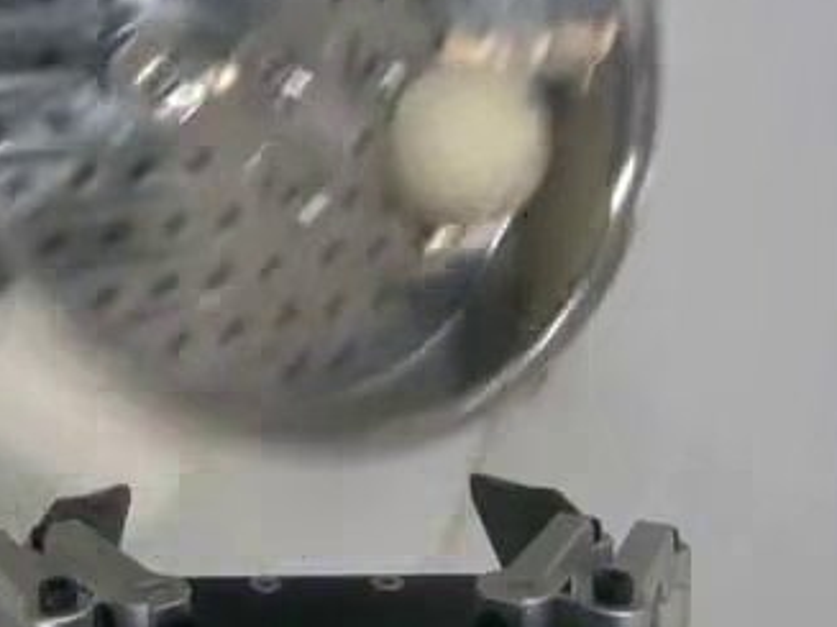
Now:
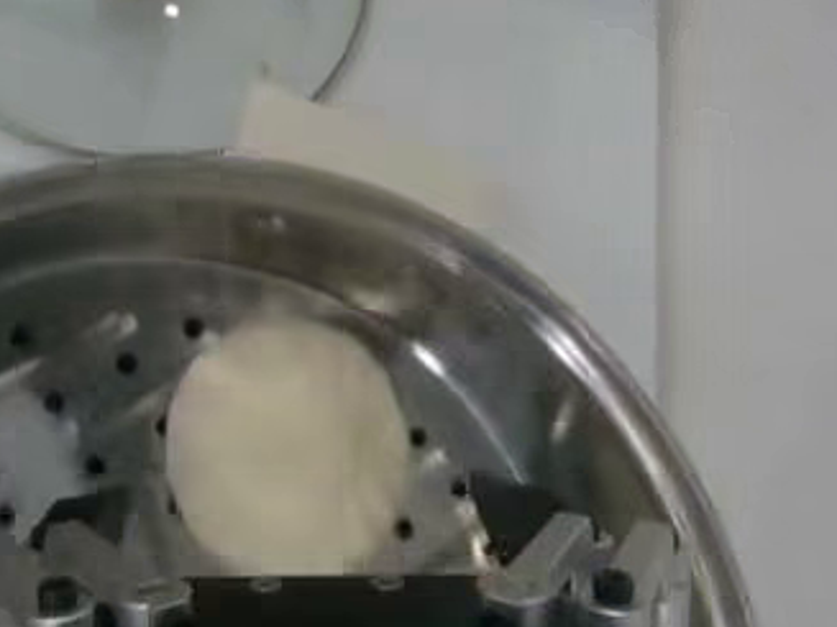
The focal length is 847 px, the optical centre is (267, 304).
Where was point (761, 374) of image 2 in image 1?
[677, 132]
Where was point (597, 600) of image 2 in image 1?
on the gripper
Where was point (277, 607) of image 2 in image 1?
on the gripper
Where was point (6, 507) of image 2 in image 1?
out of view
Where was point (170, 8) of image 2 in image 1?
out of view
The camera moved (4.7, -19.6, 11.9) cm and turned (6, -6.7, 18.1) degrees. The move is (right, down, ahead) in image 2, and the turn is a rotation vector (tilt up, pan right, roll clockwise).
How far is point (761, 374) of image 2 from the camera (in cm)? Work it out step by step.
Same point in image 1: (677, 132)
Lens distortion: small
Without the rotation = (677, 132) rotated by (-6, 6.7, -18.1) degrees = (729, 75)
Shift in y = 75 - 374 = -299 px
Pixels from centre = 75 - 304 = -229 px
Depth = (focal length * move down - pixels from centre * move ahead) / shift = (847 * (-19.6) - (-229) * 11.9) / (-299) = (-16601.2 - (-2725.1)) / (-299) = -13876.1 / (-299) = 46.4 cm
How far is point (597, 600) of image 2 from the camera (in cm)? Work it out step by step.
Same point in image 1: it moves with the camera, so can't triangulate
Depth ≈ 15.1 cm
